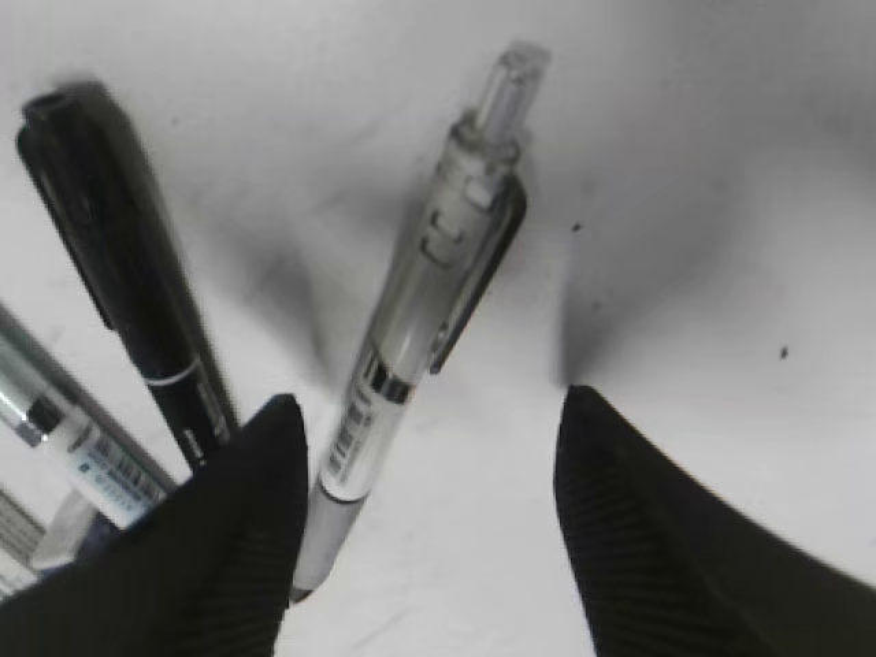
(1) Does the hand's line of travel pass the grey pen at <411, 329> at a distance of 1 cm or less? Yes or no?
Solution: No.
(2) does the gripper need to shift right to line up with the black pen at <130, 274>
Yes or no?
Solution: No.
